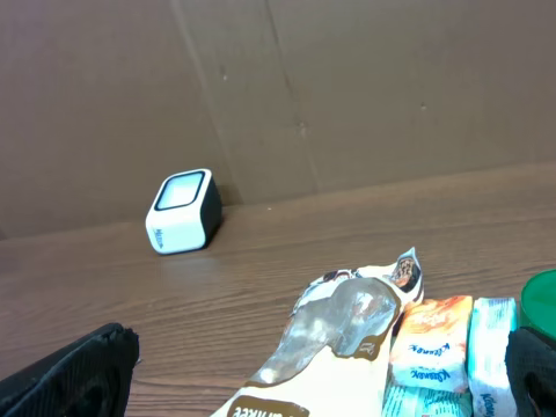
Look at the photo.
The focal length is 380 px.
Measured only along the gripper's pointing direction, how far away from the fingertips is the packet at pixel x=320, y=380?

Approx. 105 mm.

